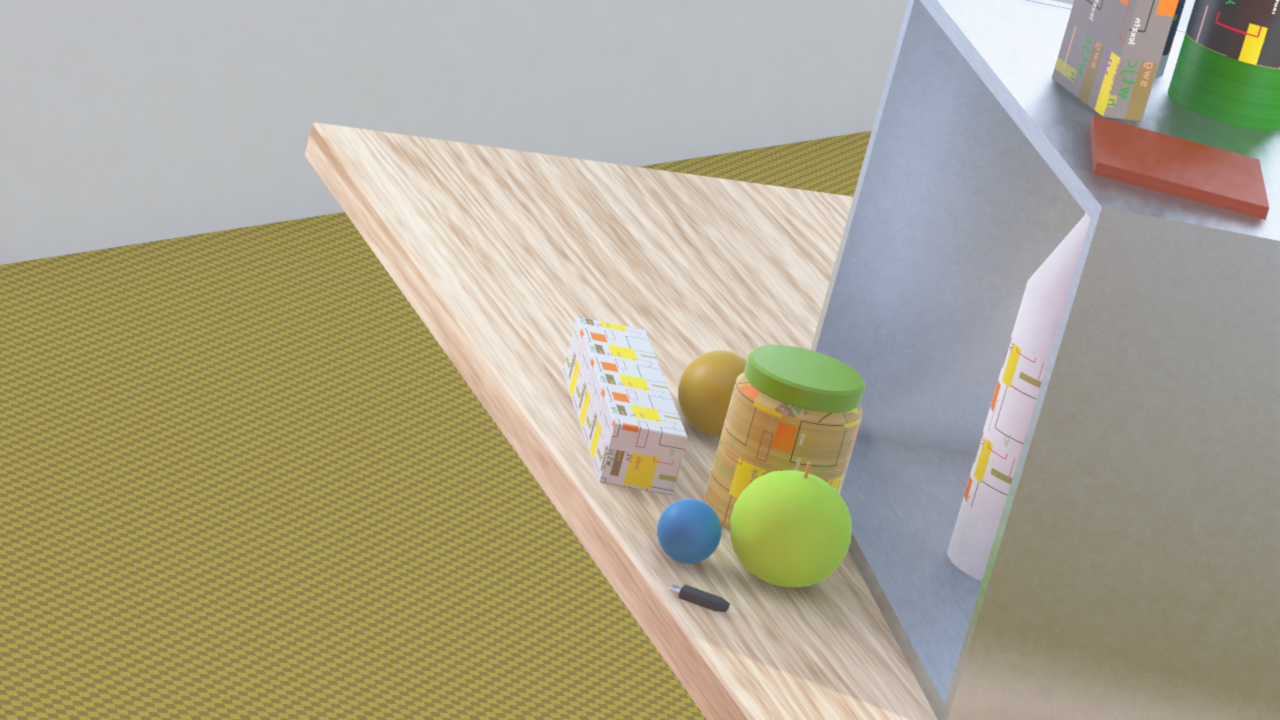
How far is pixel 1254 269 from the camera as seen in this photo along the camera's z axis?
248.4 cm

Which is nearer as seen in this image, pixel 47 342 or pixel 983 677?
pixel 983 677

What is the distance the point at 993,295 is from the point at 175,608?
79.19 inches

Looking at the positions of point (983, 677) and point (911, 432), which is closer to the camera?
point (983, 677)

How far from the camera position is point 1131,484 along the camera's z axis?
8.270 ft

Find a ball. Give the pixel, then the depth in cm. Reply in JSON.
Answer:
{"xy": [689, 531], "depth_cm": 268.2}

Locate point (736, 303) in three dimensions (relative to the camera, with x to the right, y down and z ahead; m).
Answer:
(0.070, -0.041, 3.208)

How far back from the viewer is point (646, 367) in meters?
2.899

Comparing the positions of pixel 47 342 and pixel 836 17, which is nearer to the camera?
pixel 47 342

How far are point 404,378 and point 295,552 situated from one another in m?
0.658

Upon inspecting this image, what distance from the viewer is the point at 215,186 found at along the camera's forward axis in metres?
5.953

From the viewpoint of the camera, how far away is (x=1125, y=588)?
2545 mm

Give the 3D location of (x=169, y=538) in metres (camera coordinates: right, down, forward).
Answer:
(-0.530, 0.201, 4.966)

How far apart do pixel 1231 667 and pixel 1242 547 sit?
0.077m

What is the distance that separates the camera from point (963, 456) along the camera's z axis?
298.4cm

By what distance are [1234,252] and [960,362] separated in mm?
501

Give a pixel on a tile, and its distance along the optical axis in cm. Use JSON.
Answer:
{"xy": [1178, 167], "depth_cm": 254.5}

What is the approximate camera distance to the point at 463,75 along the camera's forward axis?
631.1 centimetres

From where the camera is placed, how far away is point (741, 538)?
2687mm
